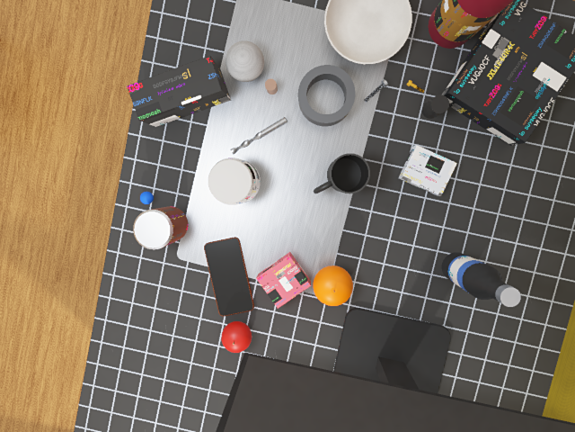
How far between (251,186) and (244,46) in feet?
0.855

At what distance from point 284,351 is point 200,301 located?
0.205 m

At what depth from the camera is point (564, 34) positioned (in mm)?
767

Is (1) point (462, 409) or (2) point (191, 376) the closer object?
(1) point (462, 409)

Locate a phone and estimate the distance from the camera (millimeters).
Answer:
(229,276), 881 millimeters

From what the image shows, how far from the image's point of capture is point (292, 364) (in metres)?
0.739

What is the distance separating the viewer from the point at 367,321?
34.42 inches

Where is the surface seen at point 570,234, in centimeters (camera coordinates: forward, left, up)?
(85.2, -56.7, -3.7)

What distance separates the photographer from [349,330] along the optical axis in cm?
87.7

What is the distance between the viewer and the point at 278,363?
729mm

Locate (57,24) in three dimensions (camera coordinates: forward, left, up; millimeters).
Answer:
(1645, 893, 740)

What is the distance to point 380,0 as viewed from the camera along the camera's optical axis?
818 millimetres

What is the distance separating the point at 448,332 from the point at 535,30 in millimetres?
594

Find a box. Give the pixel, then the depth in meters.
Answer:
[513,73], 0.776 meters

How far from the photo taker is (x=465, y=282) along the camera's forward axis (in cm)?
73.6

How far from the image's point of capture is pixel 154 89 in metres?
0.773

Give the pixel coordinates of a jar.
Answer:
(234, 181)

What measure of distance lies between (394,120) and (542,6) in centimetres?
35.1

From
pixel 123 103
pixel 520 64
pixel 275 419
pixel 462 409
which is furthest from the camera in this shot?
pixel 123 103
